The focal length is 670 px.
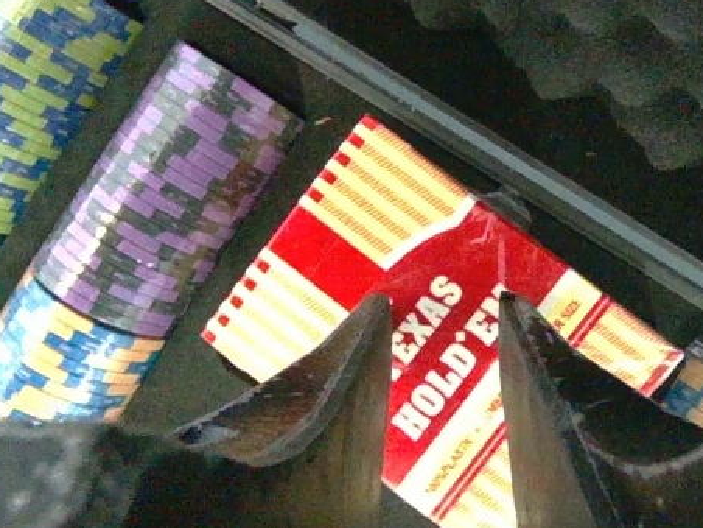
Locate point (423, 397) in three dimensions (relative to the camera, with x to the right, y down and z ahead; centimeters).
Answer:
(1.7, 3.0, 15.3)

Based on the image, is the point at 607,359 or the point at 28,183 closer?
the point at 607,359

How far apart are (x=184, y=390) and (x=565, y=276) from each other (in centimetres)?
10.1

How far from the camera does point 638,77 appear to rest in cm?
13.7

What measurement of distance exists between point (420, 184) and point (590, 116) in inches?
1.85

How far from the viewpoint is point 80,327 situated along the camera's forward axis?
168mm

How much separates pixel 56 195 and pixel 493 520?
0.138 m

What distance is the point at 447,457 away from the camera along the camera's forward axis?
6.01 inches

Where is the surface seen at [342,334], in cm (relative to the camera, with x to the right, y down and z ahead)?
(-0.1, 1.2, 11.6)

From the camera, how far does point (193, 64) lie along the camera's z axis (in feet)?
0.537

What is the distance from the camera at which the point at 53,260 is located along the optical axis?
0.171 m

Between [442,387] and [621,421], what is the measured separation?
0.256 feet

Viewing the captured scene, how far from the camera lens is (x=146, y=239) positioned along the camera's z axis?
16.7cm

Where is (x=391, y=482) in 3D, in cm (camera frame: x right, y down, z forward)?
(1.0, 5.0, 15.6)

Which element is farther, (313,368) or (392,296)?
(392,296)

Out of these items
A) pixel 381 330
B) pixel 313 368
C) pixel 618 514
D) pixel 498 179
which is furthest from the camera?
pixel 498 179

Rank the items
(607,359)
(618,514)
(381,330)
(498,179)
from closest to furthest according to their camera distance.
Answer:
(618,514) < (381,330) < (607,359) < (498,179)

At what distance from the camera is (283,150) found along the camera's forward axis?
0.573ft

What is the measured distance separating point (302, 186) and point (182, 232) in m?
0.032

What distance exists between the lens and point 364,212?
15.4cm

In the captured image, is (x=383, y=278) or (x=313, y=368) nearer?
(x=313, y=368)

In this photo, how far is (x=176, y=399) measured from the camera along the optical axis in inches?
7.16
